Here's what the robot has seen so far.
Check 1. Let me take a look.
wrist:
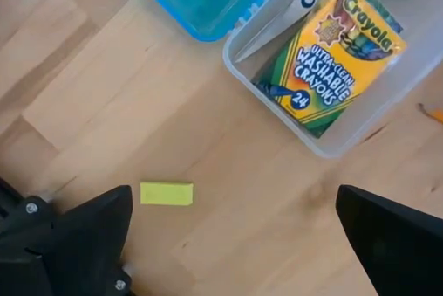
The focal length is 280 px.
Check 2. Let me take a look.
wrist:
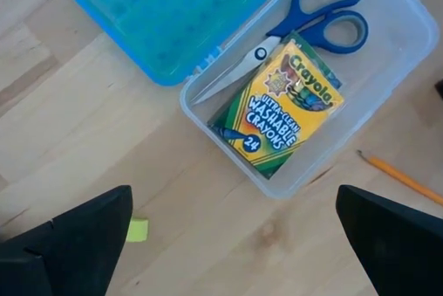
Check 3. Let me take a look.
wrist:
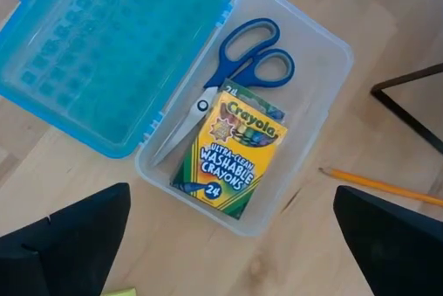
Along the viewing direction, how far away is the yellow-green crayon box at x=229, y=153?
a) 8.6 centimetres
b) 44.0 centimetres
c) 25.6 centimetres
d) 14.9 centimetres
c

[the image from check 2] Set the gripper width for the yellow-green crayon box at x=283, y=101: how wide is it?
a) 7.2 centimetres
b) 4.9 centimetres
a

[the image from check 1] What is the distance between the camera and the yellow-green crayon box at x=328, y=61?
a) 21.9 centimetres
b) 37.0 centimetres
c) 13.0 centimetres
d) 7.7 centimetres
a

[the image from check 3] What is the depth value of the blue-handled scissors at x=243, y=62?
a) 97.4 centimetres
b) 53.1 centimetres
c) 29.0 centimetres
c

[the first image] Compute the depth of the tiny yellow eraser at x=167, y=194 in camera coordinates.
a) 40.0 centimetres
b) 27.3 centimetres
b

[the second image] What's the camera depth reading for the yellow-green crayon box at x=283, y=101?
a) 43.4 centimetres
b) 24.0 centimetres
b

